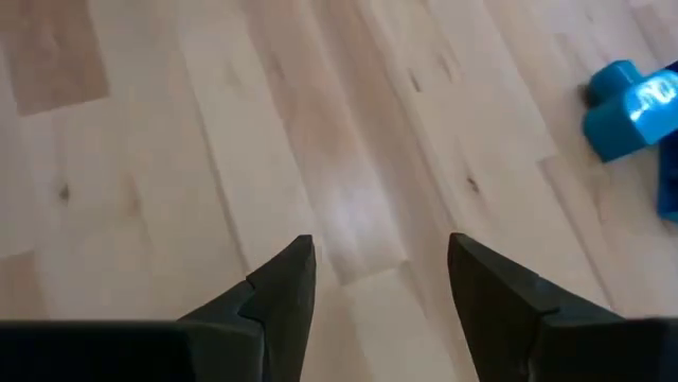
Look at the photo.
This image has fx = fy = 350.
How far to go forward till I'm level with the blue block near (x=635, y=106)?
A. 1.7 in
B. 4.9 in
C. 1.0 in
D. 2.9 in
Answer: B
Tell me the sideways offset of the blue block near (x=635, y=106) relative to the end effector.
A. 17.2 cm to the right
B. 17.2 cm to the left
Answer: A
